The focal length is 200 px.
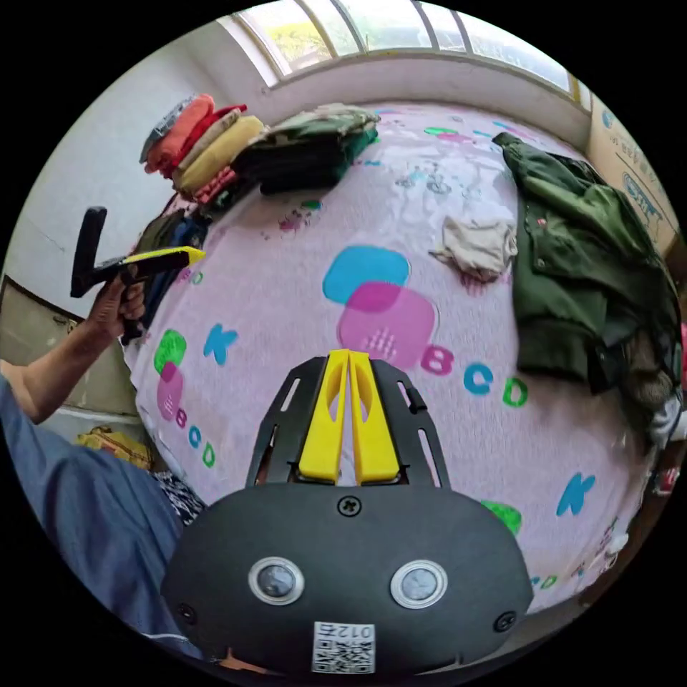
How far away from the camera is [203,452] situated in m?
0.330

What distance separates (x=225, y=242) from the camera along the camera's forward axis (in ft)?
1.721

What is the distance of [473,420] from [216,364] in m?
0.495

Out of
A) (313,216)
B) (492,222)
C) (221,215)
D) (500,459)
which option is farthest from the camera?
(221,215)

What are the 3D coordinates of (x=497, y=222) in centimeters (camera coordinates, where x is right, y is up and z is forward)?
(32.7, 27.3, 30.9)

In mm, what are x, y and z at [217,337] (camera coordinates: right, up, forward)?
(-299, 27, 408)

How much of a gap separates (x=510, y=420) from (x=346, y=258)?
0.407 meters

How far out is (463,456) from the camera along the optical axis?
0.776 feet

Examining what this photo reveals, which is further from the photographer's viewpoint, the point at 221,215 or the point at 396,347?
the point at 221,215

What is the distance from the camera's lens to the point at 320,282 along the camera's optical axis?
376 mm

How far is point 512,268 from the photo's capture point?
0.925 ft

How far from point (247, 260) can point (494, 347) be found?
0.576m

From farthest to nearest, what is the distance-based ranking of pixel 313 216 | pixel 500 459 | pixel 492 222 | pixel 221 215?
pixel 221 215 → pixel 313 216 → pixel 492 222 → pixel 500 459

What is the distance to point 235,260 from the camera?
1.563 ft

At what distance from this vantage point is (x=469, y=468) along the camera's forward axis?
0.228 m

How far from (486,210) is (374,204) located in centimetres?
27.2

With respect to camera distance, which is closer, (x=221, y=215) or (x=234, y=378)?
(x=234, y=378)

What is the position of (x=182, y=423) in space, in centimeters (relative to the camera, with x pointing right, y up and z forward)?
(-39.3, -17.7, 36.4)

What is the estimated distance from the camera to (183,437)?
0.352 m

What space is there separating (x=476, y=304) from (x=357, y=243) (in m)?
0.260

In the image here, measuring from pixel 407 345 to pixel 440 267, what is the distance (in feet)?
0.535

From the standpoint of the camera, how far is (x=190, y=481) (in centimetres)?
31.6

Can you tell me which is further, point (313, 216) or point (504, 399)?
point (313, 216)
